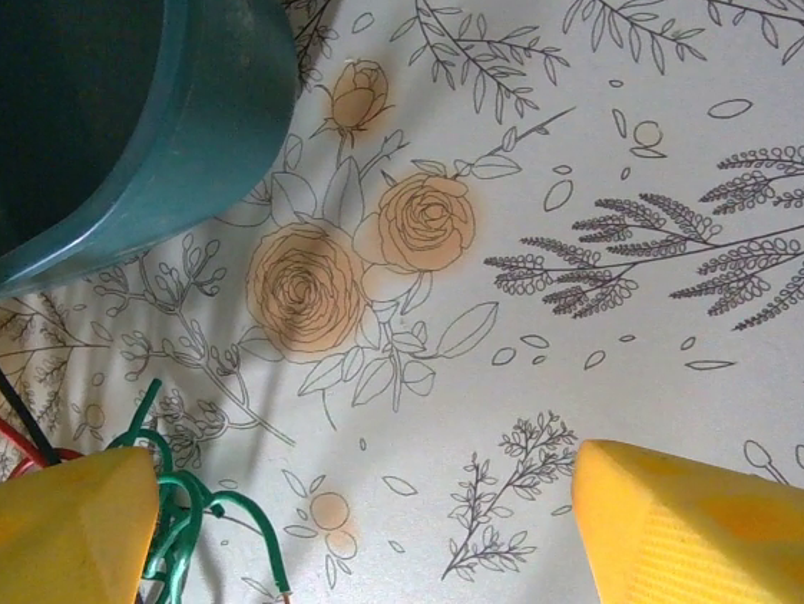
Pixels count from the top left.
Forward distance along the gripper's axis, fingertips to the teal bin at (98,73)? 126 millimetres.
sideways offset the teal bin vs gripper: Left: 87 millimetres.
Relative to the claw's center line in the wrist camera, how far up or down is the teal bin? Up: 49 millimetres.
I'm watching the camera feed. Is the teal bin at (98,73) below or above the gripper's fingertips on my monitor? Above.
